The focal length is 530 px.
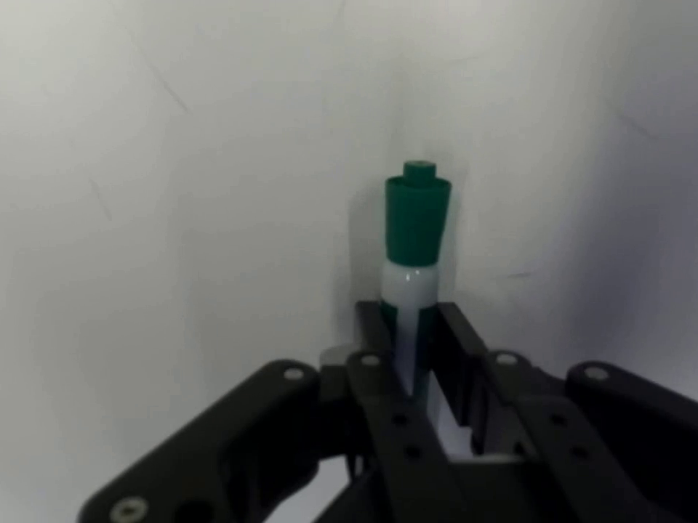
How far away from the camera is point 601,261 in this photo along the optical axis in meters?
0.201

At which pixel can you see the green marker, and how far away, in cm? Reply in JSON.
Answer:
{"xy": [415, 226], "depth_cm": 15.6}

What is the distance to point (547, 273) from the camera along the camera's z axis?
20.0cm

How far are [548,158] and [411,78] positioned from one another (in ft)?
0.180

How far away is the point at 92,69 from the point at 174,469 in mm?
128

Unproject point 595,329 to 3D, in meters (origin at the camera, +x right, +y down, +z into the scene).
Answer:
(0.093, 0.026, 0.211)

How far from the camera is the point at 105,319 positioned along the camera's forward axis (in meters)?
0.189

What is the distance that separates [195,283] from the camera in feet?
0.617

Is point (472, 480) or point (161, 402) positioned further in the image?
point (161, 402)

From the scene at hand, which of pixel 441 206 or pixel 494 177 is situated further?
pixel 494 177

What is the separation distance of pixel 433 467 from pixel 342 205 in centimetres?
11.2

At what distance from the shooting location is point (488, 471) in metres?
0.095

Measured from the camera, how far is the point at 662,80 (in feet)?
0.590

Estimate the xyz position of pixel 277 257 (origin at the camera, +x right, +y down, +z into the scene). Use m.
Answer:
(-0.026, -0.001, 0.188)

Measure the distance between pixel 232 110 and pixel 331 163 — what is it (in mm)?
36

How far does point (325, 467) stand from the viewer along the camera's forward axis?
0.734 ft

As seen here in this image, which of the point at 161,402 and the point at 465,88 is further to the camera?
the point at 161,402

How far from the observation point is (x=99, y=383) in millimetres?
199
